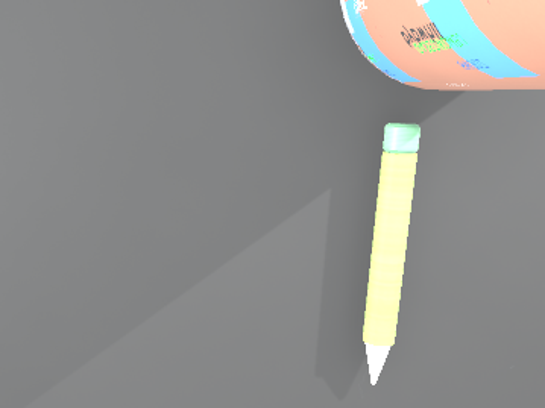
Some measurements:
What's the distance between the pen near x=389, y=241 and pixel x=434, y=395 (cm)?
Around 6.6 centimetres.
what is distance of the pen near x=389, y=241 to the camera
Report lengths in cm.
Depth: 20.5 centimetres.
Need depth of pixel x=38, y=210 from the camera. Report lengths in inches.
That's 8.0 inches.
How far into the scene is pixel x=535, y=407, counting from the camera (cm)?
I'd say 23.3 centimetres.
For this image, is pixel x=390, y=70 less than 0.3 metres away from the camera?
yes
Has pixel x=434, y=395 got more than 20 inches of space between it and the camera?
no
